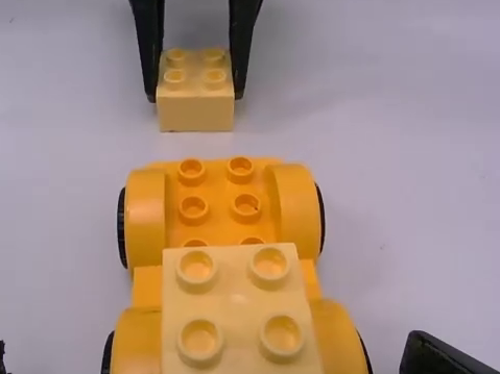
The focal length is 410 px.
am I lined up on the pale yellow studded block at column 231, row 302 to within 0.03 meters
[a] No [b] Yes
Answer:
[b]
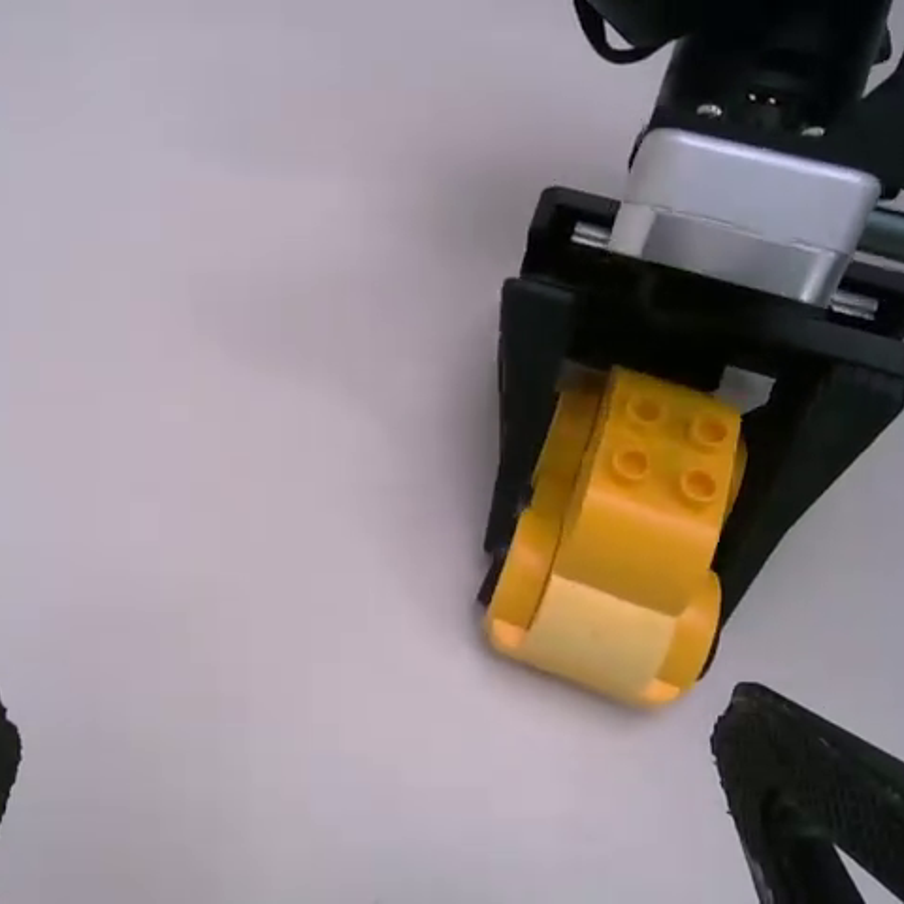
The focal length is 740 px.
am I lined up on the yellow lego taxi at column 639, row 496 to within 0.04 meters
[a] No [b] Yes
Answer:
[a]
